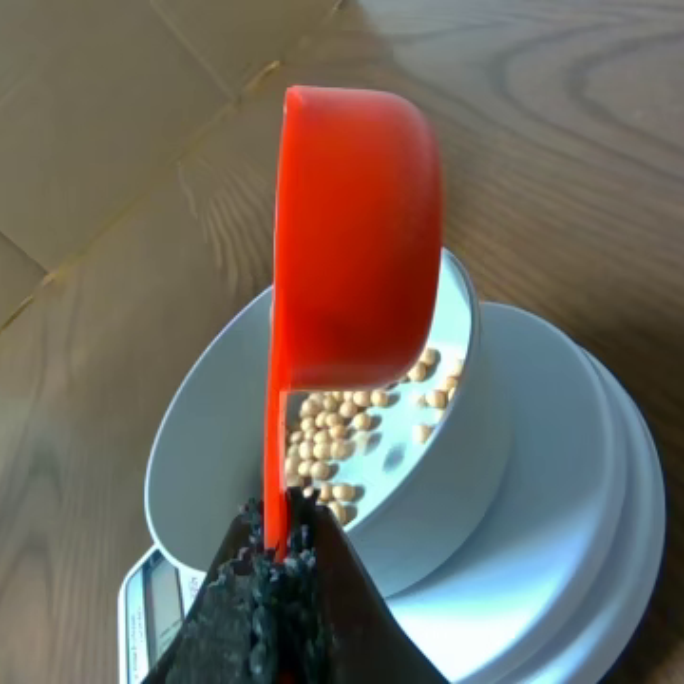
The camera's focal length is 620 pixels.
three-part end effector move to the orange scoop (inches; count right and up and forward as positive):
[0.6, 2.1, 1.1]
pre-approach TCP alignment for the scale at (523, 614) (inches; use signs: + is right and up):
[2.4, -1.9]
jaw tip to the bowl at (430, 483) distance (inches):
2.2
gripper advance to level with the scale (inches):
1.3
